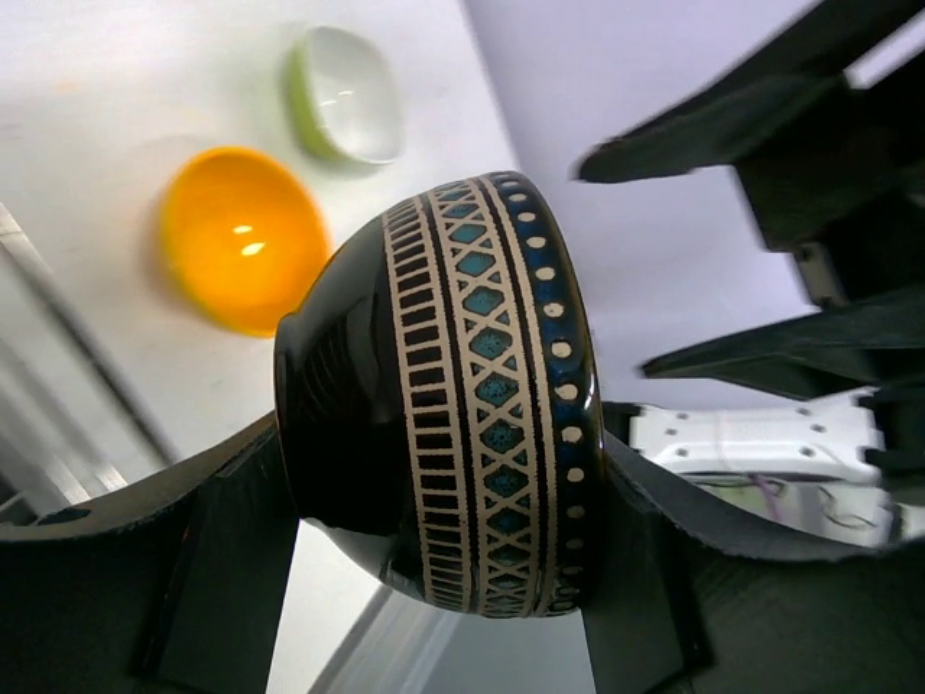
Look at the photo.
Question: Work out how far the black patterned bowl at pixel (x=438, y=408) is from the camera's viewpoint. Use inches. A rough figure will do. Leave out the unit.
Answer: 4

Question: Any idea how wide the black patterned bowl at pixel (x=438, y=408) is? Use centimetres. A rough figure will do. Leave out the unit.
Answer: 6

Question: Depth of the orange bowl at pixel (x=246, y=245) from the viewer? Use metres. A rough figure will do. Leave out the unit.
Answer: 0.36

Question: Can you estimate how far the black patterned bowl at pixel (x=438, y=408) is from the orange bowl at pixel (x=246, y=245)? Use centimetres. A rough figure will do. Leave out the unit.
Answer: 31

